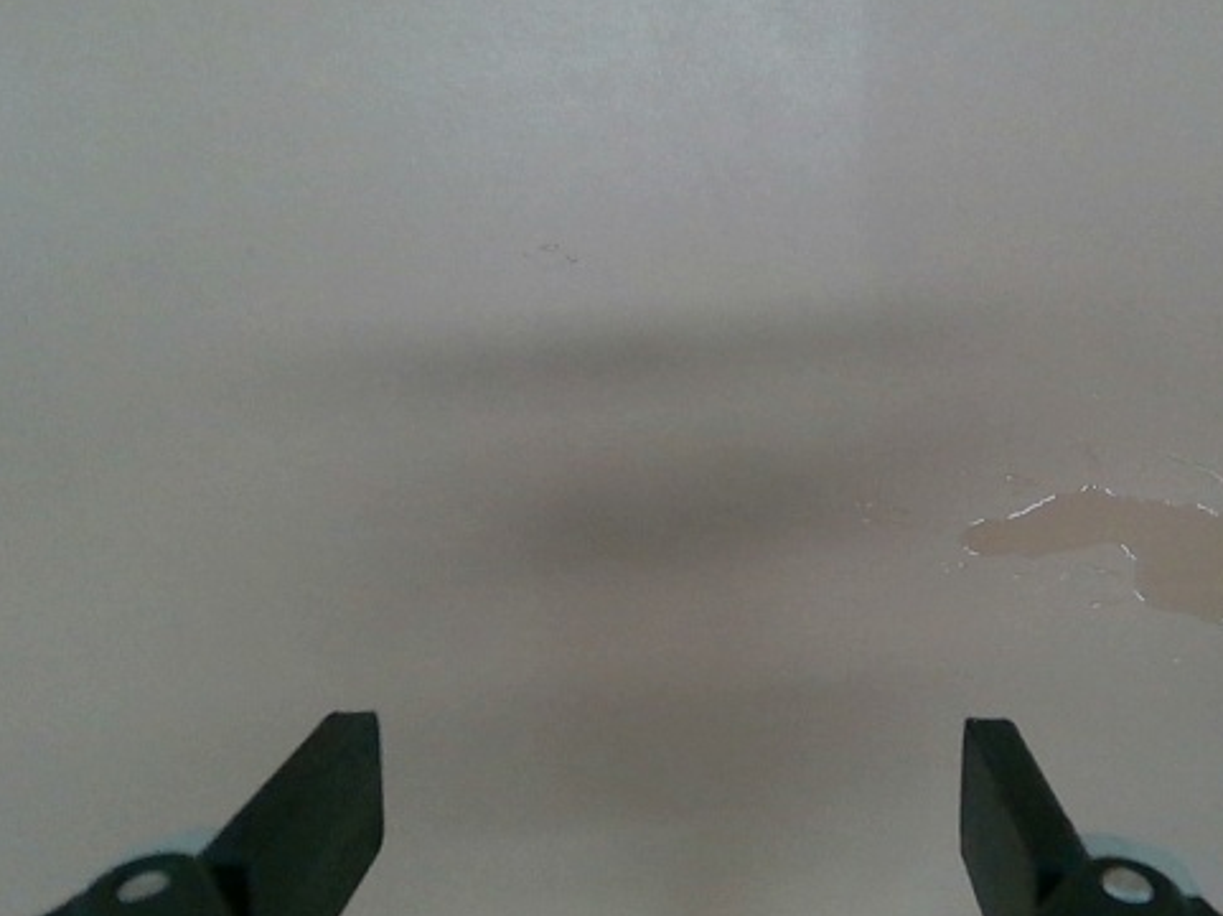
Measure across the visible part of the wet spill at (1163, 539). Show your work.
Actual span ≈ 6.3 cm
Endpoints: (1157, 606), (1168, 502)
Span in the image = √((1168 - 1157)² + (606 - 502)²) = 105 px
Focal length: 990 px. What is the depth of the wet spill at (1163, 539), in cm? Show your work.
Depth = focal length · actual span / span in the image = 990 · 6.3 / 105 = 59.4 cm
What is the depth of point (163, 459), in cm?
51.4
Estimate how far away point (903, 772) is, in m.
0.58
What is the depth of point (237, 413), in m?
0.51
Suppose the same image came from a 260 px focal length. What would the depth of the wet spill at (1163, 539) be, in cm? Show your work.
Depth = focal length · actual span / span in the image = 260 · 6.3 / 105 = 15.6 cm
